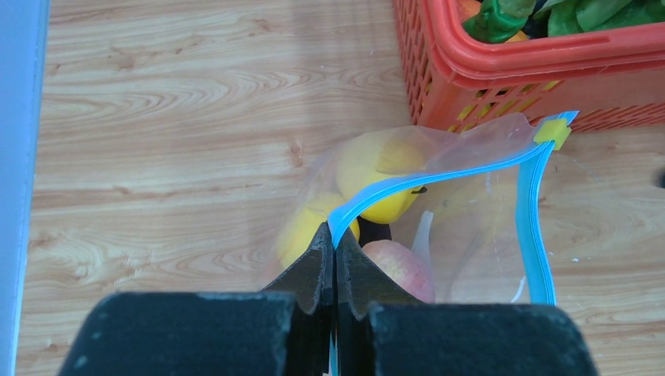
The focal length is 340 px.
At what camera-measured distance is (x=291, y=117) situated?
16.12 inches

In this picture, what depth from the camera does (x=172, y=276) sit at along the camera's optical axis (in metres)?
0.378

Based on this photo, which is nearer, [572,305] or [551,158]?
[572,305]

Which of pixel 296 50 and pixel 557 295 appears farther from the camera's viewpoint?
pixel 296 50

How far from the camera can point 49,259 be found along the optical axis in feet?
1.268

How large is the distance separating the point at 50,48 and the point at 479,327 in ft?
1.961

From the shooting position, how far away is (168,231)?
0.388 metres

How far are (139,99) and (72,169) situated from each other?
4.57 inches

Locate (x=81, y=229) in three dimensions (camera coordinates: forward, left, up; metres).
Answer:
(0.392, 0.301, -0.044)

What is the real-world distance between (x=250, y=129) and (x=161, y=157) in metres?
0.113

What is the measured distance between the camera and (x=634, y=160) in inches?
15.16

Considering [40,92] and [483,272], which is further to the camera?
[40,92]

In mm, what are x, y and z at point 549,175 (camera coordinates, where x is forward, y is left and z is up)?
(385, -241, 19)

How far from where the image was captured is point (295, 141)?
1.324 ft

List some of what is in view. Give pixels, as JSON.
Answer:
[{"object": "teal zipper", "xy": [439, 176]}]

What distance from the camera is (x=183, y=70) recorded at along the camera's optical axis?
1.399ft

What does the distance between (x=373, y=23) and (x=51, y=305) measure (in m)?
0.505

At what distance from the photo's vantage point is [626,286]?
35.9cm
